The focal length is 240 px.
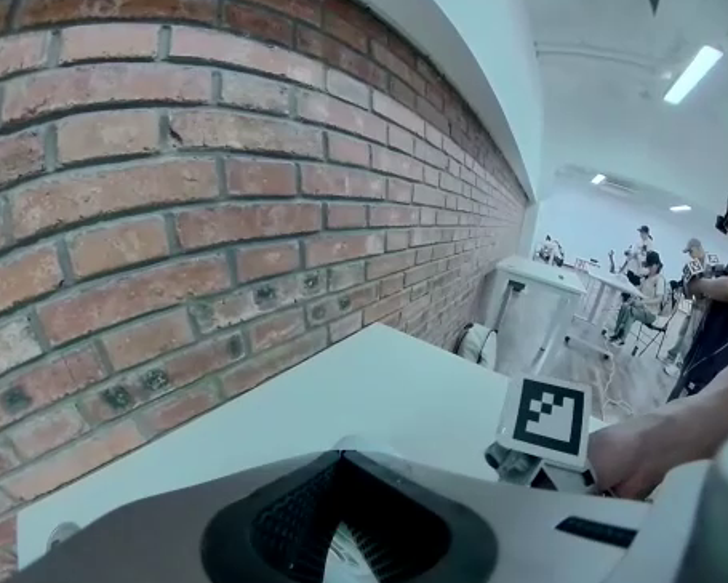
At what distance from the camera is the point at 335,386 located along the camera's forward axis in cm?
39.4

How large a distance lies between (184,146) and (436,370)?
0.53m

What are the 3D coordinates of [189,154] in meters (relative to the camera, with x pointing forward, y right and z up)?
(0.227, -0.193, 0.168)

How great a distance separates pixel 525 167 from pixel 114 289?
6.732 feet

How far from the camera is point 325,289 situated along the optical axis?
46.0 cm

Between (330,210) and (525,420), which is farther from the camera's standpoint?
(330,210)

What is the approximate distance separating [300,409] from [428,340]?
797mm

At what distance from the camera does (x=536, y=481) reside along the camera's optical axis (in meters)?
0.12

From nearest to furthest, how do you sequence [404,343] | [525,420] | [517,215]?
1. [525,420]
2. [404,343]
3. [517,215]

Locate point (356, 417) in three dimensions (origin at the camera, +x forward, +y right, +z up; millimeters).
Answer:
(335, -10, -191)

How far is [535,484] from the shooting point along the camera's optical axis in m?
0.12

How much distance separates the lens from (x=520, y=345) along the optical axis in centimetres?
178.8

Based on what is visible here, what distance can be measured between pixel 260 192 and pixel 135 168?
15.9 centimetres

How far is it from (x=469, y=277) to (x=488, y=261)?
51.8cm

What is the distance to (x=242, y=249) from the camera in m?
0.31

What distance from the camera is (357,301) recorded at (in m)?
0.55

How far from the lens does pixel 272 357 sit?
38.7 centimetres

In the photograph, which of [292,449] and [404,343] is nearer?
[292,449]

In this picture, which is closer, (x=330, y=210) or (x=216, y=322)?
(x=216, y=322)

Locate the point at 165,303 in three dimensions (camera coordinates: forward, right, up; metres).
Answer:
(0.237, -0.237, -0.006)

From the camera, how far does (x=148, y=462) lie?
0.644ft

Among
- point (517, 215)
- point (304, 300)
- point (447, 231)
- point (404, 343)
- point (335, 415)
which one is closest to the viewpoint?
point (335, 415)

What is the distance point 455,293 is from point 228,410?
1122 millimetres
